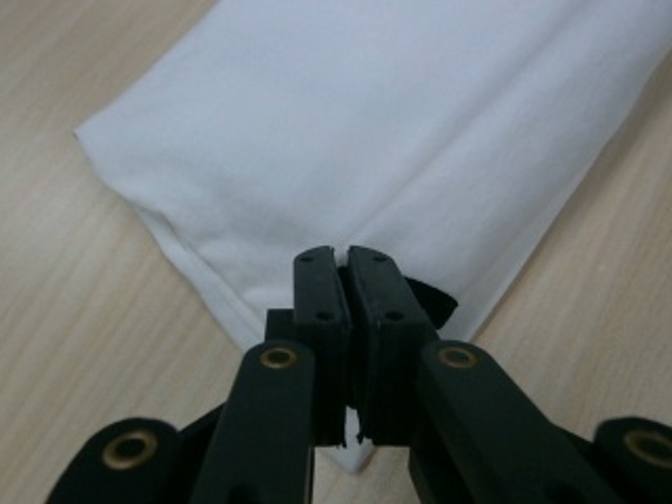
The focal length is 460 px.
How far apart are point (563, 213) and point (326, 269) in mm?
78

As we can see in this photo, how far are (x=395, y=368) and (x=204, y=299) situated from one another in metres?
0.09

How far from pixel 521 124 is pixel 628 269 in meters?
0.05

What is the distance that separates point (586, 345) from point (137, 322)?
0.14m

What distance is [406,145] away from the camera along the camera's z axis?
0.16 metres

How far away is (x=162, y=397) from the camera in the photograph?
143 mm

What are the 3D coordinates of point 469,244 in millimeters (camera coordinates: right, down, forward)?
(35, -2, 125)

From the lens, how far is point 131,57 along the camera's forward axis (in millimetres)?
215

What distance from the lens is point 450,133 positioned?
15.4 cm

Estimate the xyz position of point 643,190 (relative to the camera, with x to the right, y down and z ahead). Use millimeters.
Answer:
(92, -19, 143)

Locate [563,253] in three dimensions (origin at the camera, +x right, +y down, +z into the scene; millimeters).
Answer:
(67, 0, 139)

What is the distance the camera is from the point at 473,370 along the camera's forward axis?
0.229 ft

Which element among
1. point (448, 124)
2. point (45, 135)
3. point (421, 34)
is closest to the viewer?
point (448, 124)

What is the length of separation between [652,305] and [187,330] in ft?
0.45

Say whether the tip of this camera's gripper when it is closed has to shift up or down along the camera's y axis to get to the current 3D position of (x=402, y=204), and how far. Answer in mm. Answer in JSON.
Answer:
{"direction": "up", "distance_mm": 22}

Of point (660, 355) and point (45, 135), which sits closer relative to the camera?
point (660, 355)

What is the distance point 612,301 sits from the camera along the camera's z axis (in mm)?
131

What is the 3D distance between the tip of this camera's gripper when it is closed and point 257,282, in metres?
0.04

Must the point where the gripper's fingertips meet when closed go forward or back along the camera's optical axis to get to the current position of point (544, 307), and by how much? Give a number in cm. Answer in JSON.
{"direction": "forward", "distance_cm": 2.0}

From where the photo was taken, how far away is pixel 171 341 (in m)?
0.15

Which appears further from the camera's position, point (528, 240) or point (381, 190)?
point (381, 190)

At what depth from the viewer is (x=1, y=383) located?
0.512ft

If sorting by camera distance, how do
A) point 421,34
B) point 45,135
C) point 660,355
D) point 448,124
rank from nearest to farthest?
point 660,355 < point 448,124 < point 421,34 < point 45,135

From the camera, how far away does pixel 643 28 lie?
156 millimetres

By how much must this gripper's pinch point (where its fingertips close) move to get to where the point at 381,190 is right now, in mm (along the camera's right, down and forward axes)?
(13, -27, 34)

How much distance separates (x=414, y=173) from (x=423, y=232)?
1.00 inches

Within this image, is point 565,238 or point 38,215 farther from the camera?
point 38,215
